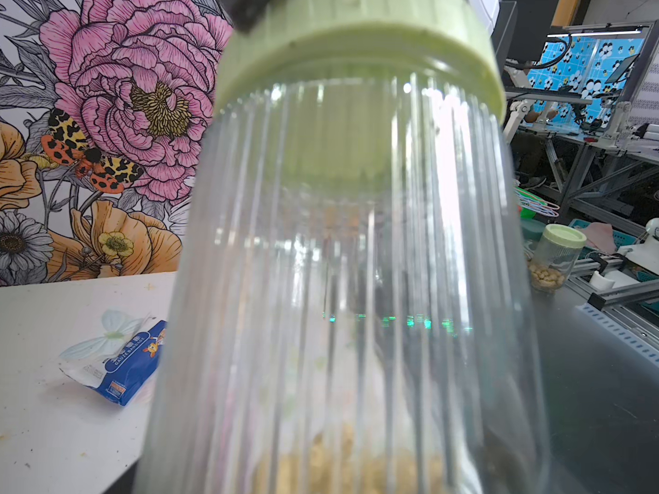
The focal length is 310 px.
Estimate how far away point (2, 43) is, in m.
0.478
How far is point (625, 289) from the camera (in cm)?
69.6
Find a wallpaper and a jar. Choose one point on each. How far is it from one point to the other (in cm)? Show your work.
Wallpaper: at (67, 68), depth ≈ 51.3 cm
Jar: at (562, 241), depth ≈ 62.8 cm
Gap in the image plane ≈ 93.7 cm
Depth gap = 62.8 − 51.3 = 11.5 cm
Distance = √(gap in the image plane² + depth gap²) = √(93.7² + 11.5²) = 94.4 cm
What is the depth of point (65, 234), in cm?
62.0
